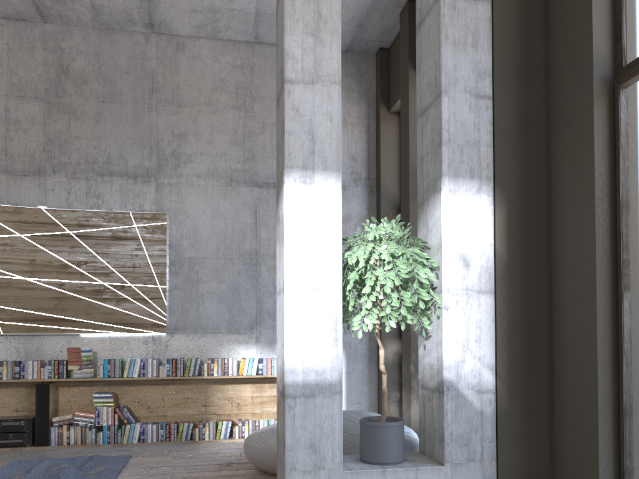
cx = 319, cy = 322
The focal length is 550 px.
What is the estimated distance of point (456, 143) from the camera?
3982mm

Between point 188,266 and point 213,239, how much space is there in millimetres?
468

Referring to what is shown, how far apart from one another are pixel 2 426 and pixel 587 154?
6.41 metres

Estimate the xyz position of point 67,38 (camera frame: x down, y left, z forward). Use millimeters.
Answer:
(-3491, 3106, 6733)

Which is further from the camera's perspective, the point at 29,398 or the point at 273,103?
the point at 273,103

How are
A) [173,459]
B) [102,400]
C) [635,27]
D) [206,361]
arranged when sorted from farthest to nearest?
[206,361], [102,400], [173,459], [635,27]

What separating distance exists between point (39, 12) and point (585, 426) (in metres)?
7.27

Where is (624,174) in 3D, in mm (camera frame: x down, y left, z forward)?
(-966, -1998, 3579)

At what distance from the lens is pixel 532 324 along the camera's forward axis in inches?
160

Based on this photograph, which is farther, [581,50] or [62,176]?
[62,176]

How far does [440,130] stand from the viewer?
398cm

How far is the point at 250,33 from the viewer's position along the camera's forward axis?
273 inches

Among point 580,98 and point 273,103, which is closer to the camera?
point 580,98

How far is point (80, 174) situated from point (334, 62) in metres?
4.20

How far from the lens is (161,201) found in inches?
271

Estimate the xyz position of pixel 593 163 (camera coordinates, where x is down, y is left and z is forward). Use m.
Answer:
(-1.05, -1.81, 3.63)

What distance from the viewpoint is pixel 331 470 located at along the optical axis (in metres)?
3.76

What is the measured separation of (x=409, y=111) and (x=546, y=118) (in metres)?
2.36

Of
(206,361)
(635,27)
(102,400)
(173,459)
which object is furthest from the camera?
(206,361)

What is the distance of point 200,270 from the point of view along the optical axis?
6964 millimetres

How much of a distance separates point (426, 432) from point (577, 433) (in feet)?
3.48

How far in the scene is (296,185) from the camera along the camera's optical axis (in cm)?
376

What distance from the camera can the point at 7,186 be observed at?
6.57m
